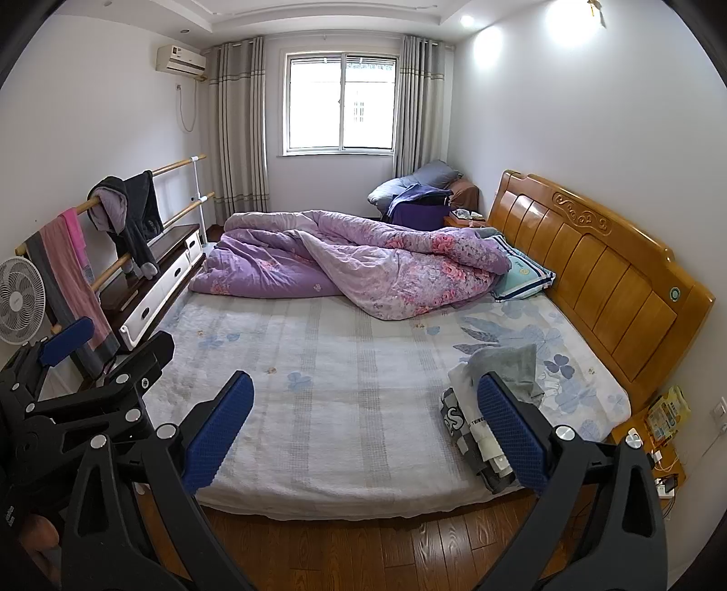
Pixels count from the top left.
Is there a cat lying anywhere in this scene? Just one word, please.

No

Any idea how far point x=237, y=293 is from the bed at x=317, y=363, in m?

0.61 m

Say the depth of the bed at x=317, y=363. [m]

1.01 m

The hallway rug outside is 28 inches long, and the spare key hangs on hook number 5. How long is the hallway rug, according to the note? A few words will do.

28 inches

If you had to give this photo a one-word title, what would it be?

Bedroom

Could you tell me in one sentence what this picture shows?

A robotic gripper with blue pads is in front of a large bed with a floral quilt, in a room with white walls, a curtained window and a wooden floor.

